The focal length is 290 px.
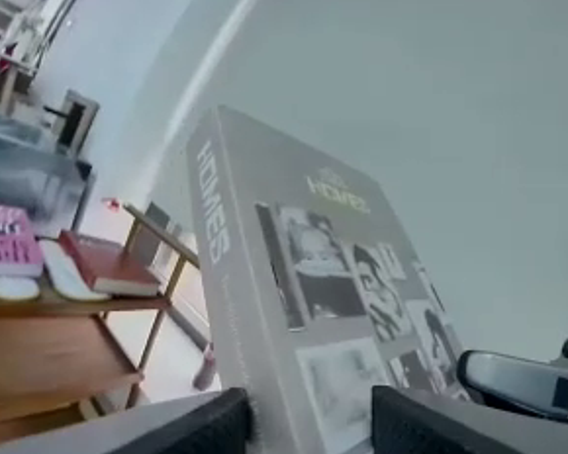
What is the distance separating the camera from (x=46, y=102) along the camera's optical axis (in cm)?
163.7

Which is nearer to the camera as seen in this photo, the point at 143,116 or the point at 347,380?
the point at 347,380

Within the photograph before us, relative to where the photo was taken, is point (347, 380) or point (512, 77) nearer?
point (347, 380)

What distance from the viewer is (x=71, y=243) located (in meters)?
0.584

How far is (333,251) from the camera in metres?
0.123

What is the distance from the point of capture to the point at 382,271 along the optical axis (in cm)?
13.4

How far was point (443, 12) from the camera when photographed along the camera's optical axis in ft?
2.110

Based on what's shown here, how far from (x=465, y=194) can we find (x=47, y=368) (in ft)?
3.223

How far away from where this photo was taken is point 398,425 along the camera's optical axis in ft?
0.237

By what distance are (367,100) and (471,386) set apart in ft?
2.348

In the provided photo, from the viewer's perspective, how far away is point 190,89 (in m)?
1.057

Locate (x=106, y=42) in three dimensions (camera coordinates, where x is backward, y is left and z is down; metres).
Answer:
(-1.239, 0.889, -0.926)

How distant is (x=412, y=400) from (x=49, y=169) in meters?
1.091

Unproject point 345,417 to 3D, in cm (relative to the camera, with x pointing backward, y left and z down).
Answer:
(-9.0, -2.1, 6.7)

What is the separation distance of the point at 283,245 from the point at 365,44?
86.0cm

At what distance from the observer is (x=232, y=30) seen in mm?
1038

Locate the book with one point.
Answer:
(304, 304)

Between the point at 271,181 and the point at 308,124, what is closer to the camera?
the point at 271,181
